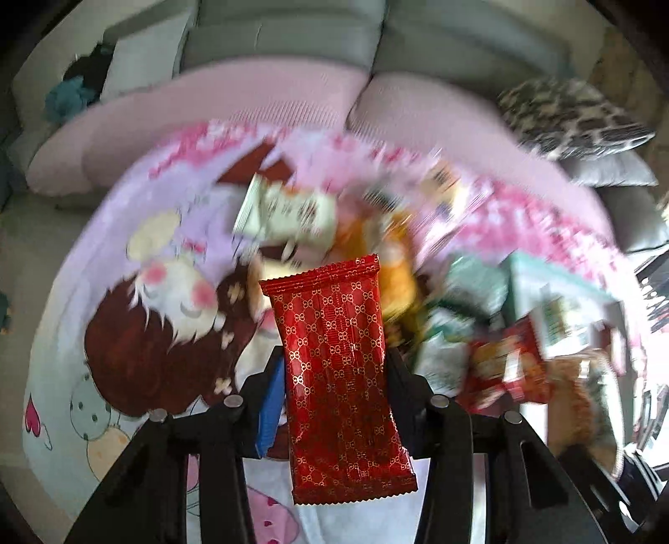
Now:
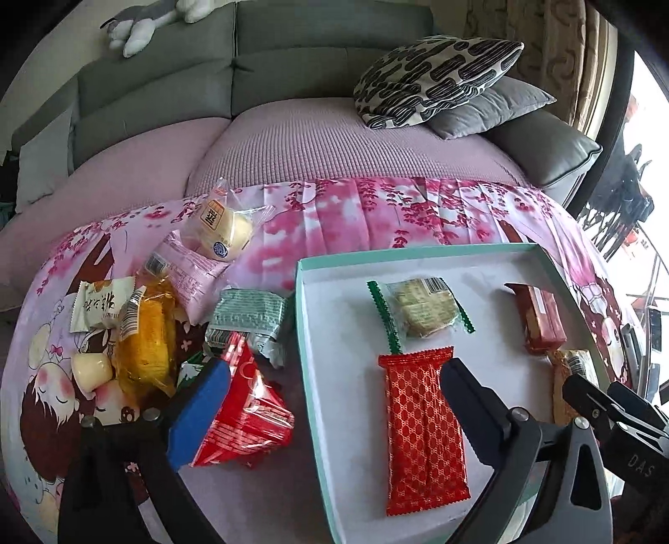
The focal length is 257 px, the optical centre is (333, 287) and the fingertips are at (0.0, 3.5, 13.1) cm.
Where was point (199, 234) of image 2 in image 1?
[414, 187]
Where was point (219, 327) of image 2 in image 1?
[460, 287]
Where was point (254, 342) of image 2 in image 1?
[487, 307]
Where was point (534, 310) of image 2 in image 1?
[611, 346]
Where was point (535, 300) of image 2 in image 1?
[613, 340]
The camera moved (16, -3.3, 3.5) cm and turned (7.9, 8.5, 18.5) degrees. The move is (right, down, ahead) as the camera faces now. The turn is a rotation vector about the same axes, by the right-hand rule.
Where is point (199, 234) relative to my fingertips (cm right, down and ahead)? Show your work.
Match in image 1: (414, 187)
Lens distortion: too large to triangulate
Depth by eye ≈ 23.0 cm
Right of the camera ≈ -13.5 cm
Down from the camera ≈ -5.3 cm
From the fingertips = (right, down, depth) − fingertips = (-13.5, -5.3, 23.0) − (0.0, 3.5, 13.1) = (-13.5, -8.8, 9.9) cm
Would closing now pinch that exact spot? no
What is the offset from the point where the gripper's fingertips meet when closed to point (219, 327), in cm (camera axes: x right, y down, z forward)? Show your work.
Match in image 1: (460, 287)
Lens distortion: too large to triangulate
Depth by eye ≈ 17.9 cm
Right of the camera ≈ -8.6 cm
Down from the camera ≈ 3.0 cm
From the fingertips = (right, down, depth) − fingertips = (-8.6, 3.0, 17.9) − (0.0, 3.5, 13.1) = (-8.6, -0.5, 4.8) cm
Would closing now pinch that exact spot? no
